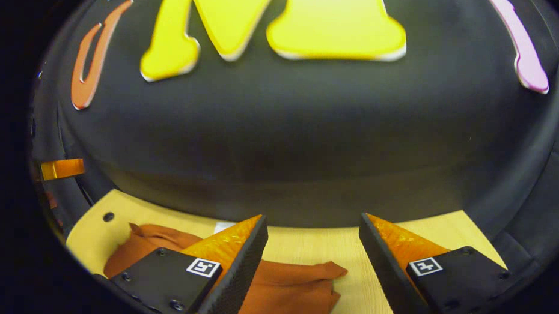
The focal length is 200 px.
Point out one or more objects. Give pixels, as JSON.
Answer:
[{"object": "pale wood-grain desk", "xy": [360, 305]}]

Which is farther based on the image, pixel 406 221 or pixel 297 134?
pixel 406 221

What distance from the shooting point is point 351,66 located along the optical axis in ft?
0.599

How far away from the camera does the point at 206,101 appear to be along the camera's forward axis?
232 millimetres

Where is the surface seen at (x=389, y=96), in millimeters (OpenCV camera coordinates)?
(129, -81, 191)

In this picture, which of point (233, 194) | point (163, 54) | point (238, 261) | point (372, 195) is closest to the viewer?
point (238, 261)

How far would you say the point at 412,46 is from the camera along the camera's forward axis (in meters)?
0.153

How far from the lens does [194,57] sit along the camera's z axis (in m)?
0.208

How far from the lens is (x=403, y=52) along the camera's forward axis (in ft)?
0.524

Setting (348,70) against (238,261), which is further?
(348,70)

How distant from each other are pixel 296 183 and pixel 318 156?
0.065 meters

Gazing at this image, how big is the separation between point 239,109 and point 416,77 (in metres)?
0.227

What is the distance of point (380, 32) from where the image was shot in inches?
6.09

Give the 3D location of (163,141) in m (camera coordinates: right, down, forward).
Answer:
(-0.199, -0.024, 0.281)

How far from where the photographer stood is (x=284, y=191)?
0.306 m

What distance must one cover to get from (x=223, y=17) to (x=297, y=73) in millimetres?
139

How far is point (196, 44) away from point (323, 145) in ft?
0.770

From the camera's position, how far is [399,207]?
12.15 inches
